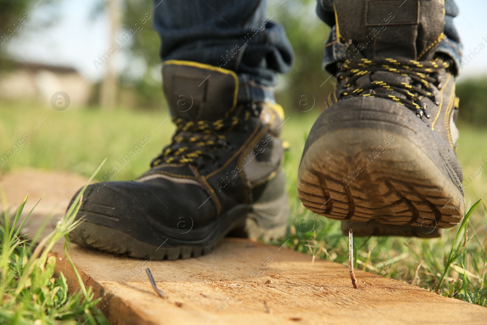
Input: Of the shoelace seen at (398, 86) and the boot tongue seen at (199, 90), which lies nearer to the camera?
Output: The shoelace
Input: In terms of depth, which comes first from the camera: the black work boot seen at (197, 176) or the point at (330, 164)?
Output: The point at (330, 164)
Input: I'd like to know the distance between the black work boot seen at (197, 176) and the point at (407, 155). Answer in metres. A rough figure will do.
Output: 0.25 m
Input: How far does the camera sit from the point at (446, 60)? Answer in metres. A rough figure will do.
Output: 0.51 m
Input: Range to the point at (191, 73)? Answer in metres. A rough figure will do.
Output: 0.61 m
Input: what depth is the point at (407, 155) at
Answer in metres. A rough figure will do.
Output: 0.43 m
